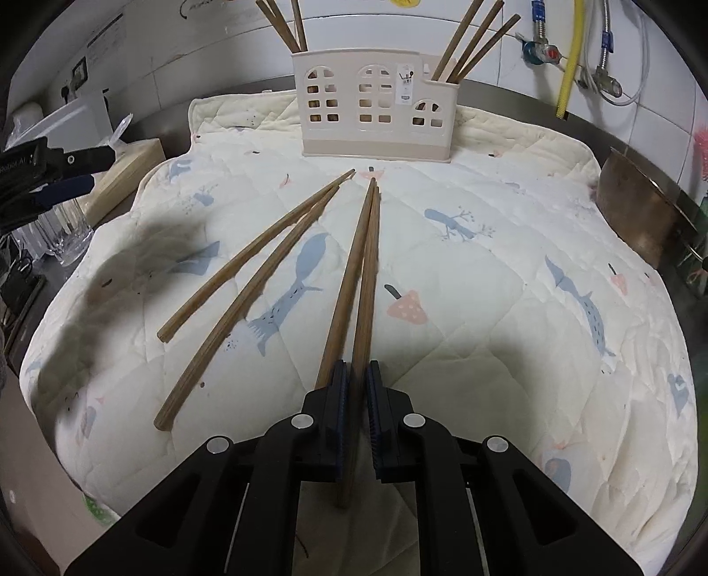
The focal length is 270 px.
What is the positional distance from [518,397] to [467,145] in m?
0.38

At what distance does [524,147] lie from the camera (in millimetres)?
323

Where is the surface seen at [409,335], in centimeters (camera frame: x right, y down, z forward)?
(2.9, 1.8, 14.0)

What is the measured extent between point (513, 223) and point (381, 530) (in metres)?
0.25

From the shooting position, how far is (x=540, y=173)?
1.005ft

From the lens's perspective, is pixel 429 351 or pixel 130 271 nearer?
pixel 429 351

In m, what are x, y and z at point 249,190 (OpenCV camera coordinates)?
(-0.110, -0.117, 0.258)

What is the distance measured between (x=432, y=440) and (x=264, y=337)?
105 millimetres

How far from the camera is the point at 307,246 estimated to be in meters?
0.19

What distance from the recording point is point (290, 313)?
5.96 inches

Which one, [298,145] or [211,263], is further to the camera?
[298,145]

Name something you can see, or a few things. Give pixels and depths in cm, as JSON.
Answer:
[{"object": "utensil holder", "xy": [371, 110], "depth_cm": 25.7}, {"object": "quilted mat", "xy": [486, 275], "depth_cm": 16.7}]

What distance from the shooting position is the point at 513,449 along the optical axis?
5.7 cm

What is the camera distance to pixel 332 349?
0.13 meters

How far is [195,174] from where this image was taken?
30.9 centimetres

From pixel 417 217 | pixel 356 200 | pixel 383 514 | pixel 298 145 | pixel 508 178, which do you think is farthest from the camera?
pixel 298 145

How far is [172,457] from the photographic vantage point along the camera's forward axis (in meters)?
0.10

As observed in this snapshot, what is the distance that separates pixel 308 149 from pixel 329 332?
276 mm
